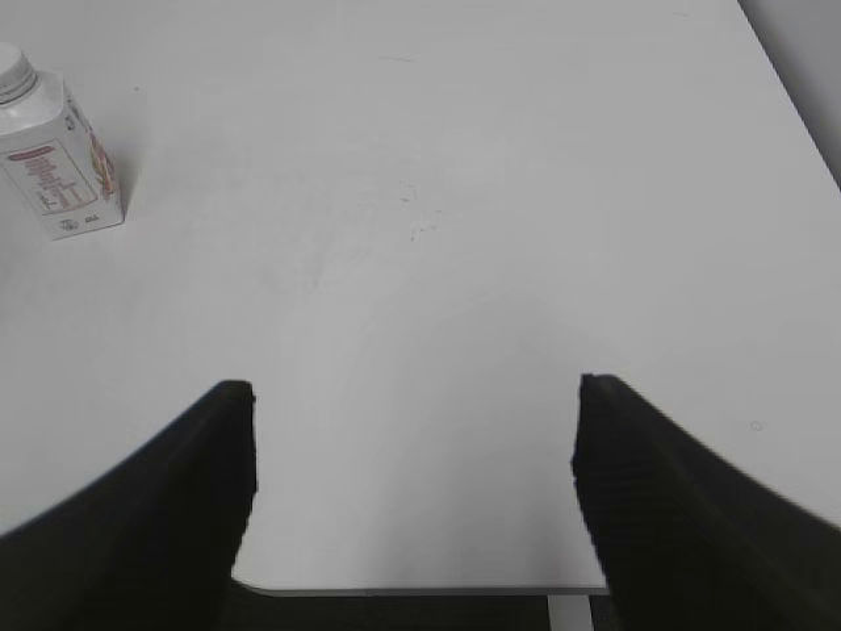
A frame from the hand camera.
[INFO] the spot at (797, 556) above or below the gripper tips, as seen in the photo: below
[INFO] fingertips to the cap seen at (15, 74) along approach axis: 29.2 centimetres
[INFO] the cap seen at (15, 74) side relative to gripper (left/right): left
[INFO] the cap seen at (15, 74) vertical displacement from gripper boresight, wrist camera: up: 3.3 centimetres
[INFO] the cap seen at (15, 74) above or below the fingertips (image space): above
